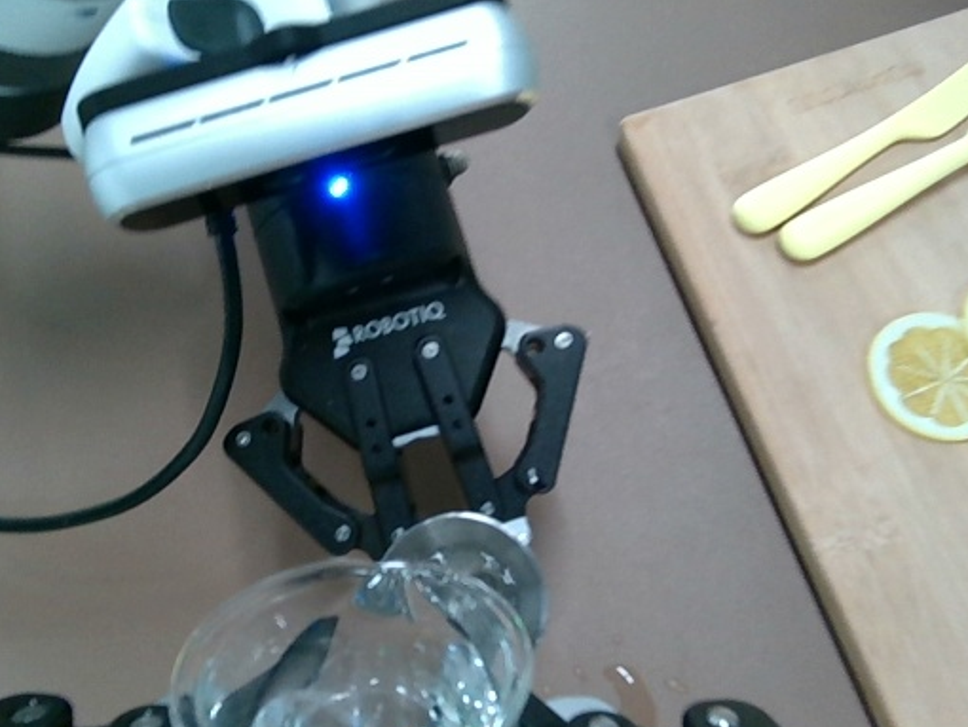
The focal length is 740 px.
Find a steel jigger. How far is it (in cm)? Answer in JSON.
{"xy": [469, 557], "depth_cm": 20.0}
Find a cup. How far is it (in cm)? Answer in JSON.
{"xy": [350, 708], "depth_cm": 12.3}
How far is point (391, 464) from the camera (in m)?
0.220
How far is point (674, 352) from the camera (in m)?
0.360
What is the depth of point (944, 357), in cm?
31.8
